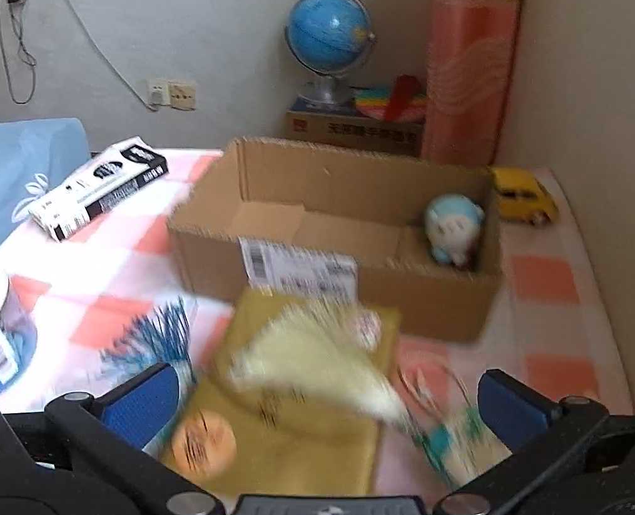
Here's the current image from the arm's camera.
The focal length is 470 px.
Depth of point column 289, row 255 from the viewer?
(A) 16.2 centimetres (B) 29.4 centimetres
B
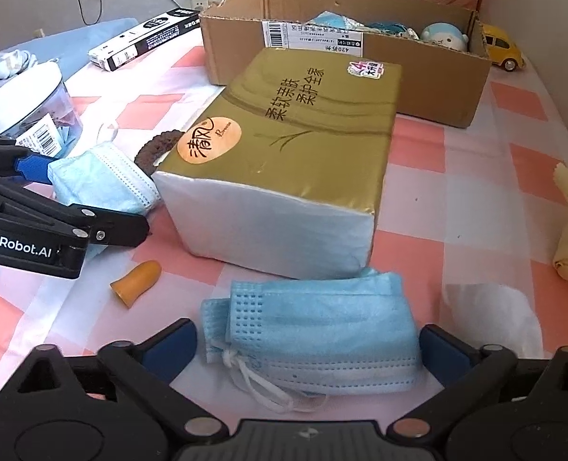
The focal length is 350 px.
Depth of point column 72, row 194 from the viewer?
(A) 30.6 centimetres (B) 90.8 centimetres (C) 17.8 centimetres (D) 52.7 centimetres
C
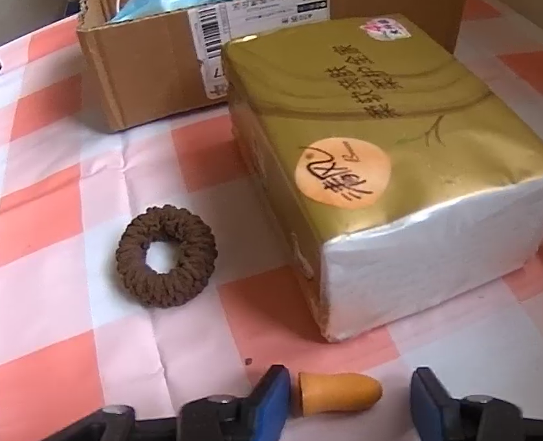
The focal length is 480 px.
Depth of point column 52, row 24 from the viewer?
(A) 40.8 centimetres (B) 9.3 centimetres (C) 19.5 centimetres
A
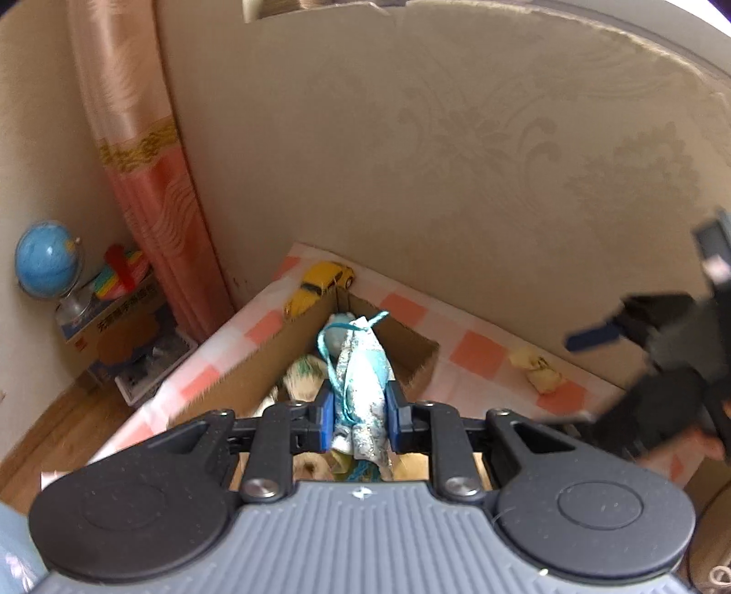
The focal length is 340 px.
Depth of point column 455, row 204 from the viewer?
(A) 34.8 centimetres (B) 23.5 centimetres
A
